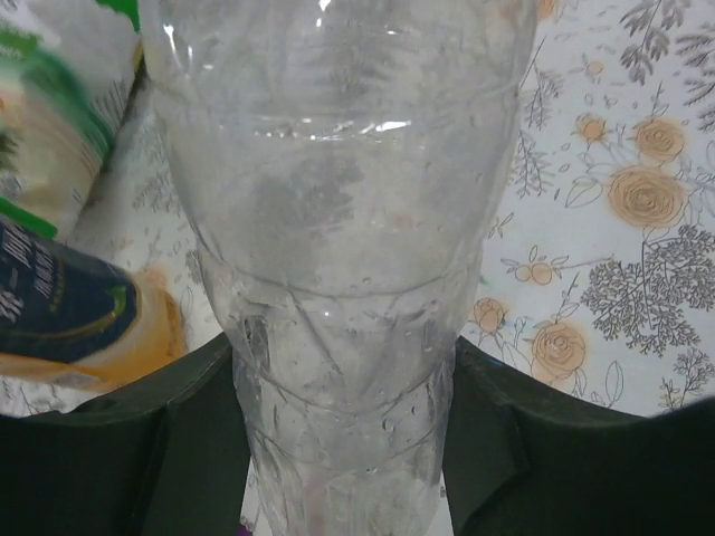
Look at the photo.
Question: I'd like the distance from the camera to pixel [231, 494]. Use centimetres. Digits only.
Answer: 10.3

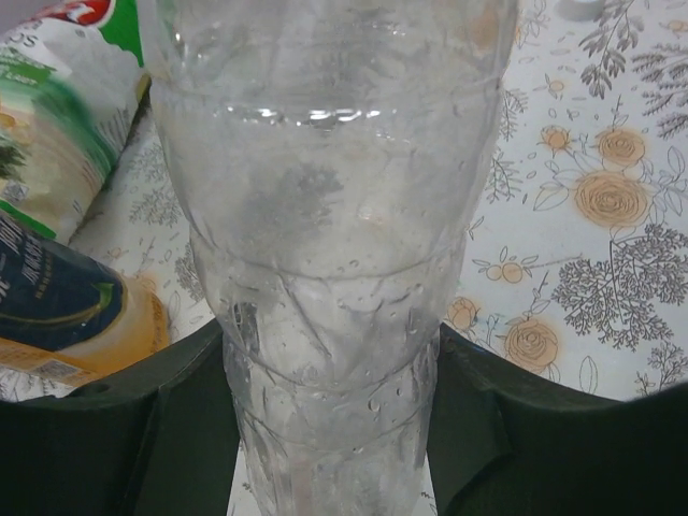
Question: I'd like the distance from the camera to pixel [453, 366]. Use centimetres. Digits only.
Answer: 9.5

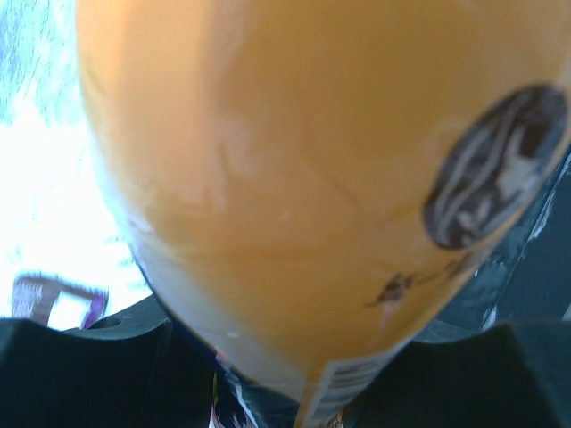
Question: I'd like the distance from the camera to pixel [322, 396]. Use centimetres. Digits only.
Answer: 7.2

